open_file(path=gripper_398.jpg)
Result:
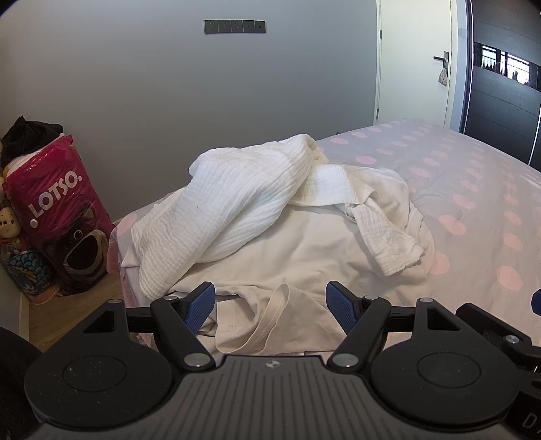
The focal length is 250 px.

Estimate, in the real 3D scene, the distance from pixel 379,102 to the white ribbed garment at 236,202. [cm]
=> 278.1
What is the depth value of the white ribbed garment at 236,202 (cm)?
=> 29.4
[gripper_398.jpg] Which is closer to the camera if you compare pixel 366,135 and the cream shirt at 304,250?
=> cream shirt at 304,250
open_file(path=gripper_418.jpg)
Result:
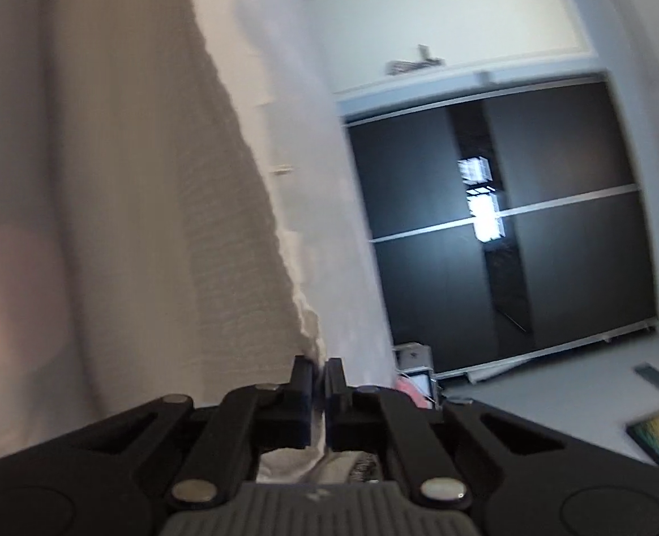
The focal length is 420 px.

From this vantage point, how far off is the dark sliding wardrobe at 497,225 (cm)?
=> 252.7
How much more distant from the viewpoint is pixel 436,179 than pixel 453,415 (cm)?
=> 249.6
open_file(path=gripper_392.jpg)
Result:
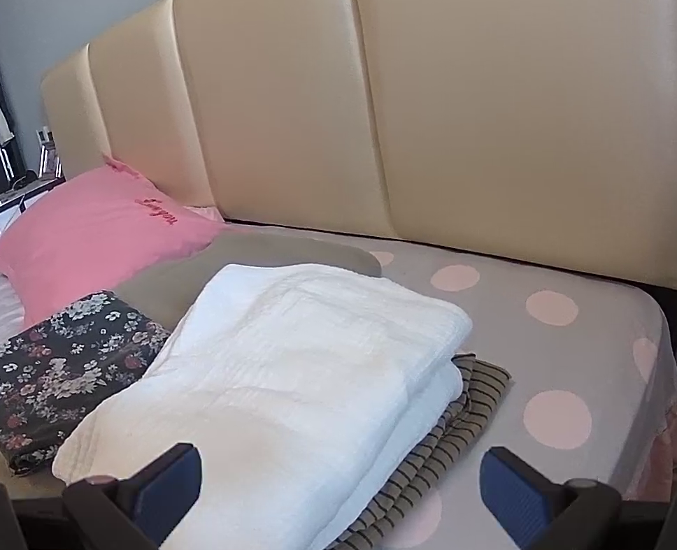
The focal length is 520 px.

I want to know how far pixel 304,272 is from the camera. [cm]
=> 53.2
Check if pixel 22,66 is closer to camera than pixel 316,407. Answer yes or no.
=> no
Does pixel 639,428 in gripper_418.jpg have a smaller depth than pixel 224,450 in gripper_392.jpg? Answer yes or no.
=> no
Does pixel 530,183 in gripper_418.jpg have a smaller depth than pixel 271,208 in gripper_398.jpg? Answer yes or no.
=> no
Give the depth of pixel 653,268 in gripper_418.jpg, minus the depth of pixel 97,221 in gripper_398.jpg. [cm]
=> 137.6
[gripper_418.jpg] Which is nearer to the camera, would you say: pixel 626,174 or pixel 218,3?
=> pixel 218,3
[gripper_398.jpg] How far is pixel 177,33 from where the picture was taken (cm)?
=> 104.2
